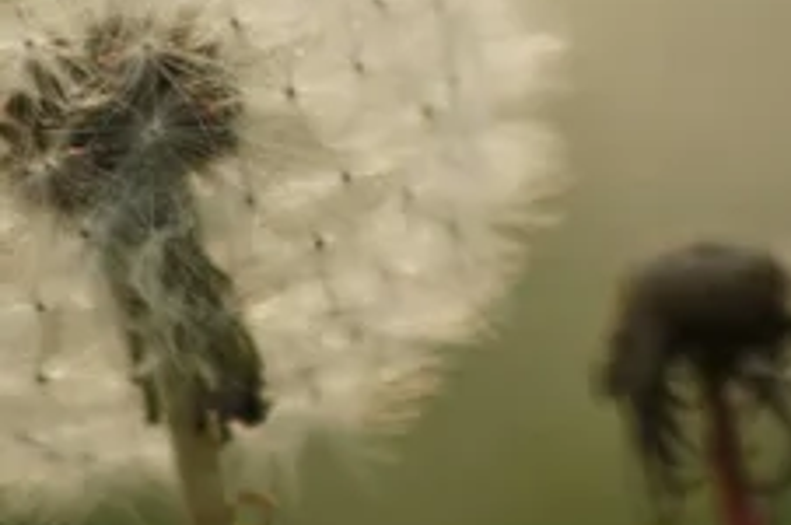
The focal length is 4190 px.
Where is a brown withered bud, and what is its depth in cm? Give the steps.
Location: (705, 362)
Endpoints: (673, 509), (701, 243)
Size in the image = √((701 - 673)² + (509 - 243)²) = 267 px
Actual size ≈ 1.4 cm
Depth = focal length · actual size / size in the image = 4190 · 1.4 / 267 = 22.0 cm
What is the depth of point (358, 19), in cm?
23.0
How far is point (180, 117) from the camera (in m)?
0.217
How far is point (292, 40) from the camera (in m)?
0.225
